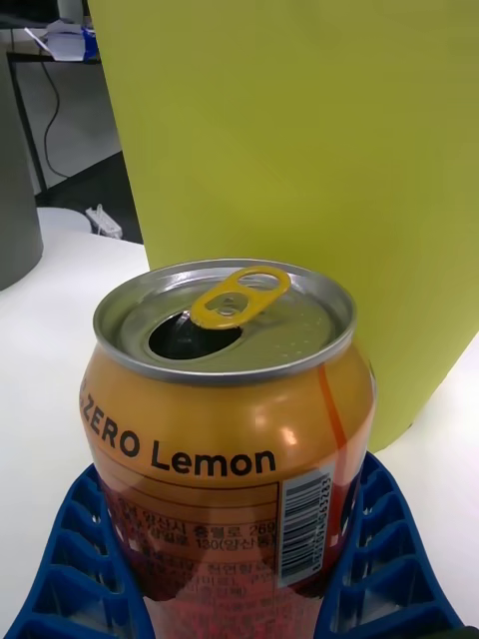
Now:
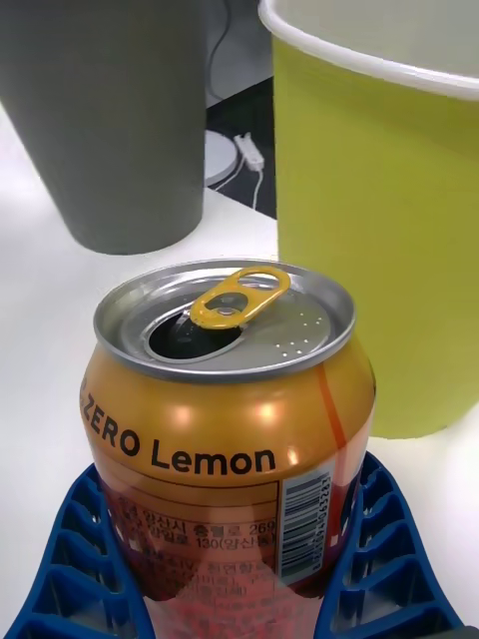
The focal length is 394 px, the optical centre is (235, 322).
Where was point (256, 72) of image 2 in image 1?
[97, 150]
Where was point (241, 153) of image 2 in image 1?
[96, 225]
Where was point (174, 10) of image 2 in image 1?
out of view
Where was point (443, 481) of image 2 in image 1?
[437, 490]
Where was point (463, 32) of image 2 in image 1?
out of view
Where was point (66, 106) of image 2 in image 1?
out of view
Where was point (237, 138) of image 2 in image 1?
[88, 211]
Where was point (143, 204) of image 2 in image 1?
out of view
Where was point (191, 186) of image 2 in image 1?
[17, 207]
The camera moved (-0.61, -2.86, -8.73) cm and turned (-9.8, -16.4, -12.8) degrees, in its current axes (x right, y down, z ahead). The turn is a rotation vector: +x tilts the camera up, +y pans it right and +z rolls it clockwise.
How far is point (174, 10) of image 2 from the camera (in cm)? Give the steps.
In image 1: out of view, so can't triangulate
Depth by eye ≈ 26.9 cm
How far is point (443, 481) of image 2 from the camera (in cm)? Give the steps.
In image 1: (437, 490)
Lens distortion: small
Corrected for the turn = (437, 490) rotated by (9.8, 16.4, 12.8) degrees = (540, 497)
Disparity in x = 540 − 443 = 97 px
Pixels from centre = 540 − 235 = 305 px
Depth = (focal length × move right − pixels from centre × move ahead) / disparity = (394 × (-0.61) − 305 × (-8.73)) / 97 = (-240.34 − (-2662.65)) / 97 = 2422.31 / 97 = 25.0 cm
